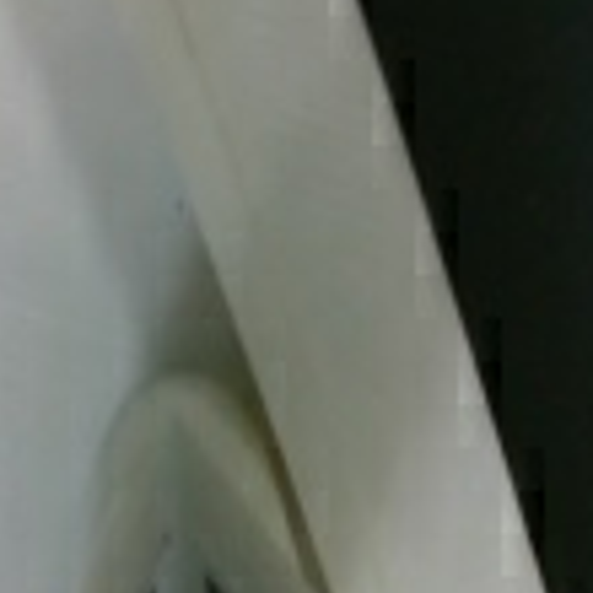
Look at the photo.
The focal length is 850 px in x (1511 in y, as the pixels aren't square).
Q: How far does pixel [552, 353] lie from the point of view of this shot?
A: approx. 153mm
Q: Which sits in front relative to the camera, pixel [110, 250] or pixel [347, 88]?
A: pixel [347, 88]
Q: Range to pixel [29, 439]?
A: approx. 137mm
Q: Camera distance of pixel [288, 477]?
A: approx. 131mm
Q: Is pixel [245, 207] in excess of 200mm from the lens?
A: no
